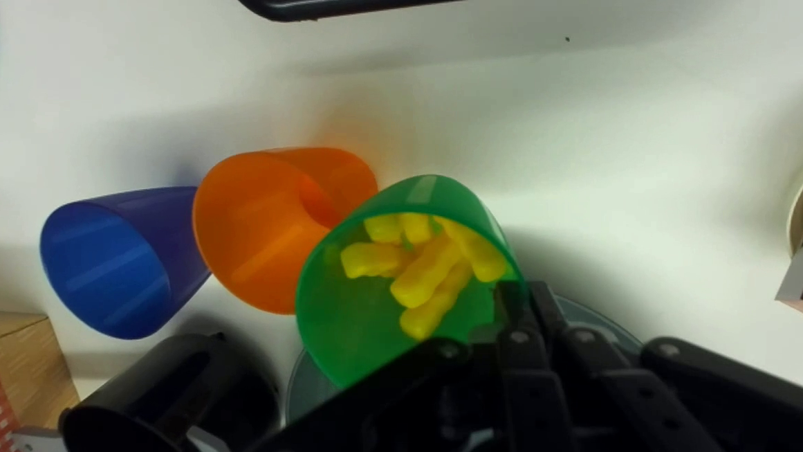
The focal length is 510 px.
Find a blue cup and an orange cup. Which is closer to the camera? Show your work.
Blue cup: pixel (113, 263), depth ≈ 31.0 cm
Orange cup: pixel (258, 221), depth ≈ 27.1 cm
Compare the depths: 27.1 < 31.0
Closer to the camera: orange cup
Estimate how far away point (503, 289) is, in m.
0.159
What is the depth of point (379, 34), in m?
0.263
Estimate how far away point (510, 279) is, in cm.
18.1
